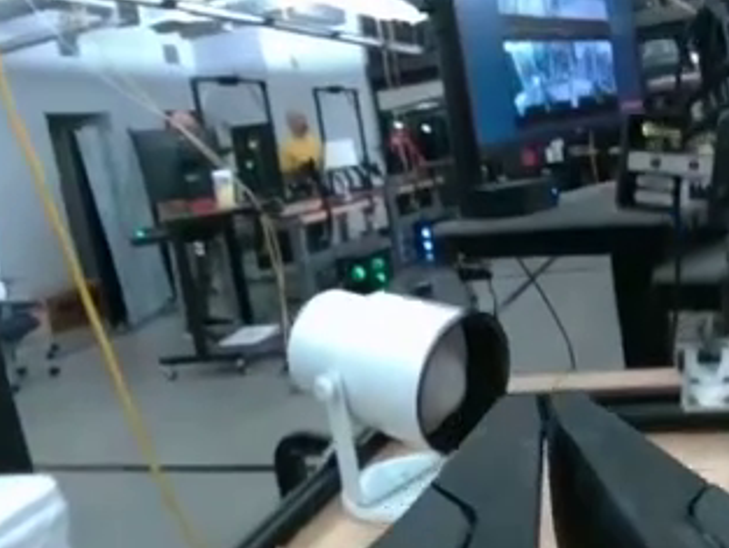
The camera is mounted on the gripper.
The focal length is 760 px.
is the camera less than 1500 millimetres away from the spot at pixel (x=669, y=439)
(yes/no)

Yes.

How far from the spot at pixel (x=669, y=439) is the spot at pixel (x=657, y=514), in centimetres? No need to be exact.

Around 62 centimetres.

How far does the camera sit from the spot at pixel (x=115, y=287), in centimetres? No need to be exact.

Around 491 centimetres.

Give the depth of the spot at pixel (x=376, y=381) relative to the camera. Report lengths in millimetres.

Around 541 millimetres.

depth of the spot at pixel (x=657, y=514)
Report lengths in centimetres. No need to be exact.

Around 7 centimetres.

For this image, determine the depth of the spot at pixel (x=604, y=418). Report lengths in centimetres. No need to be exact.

Around 9 centimetres.

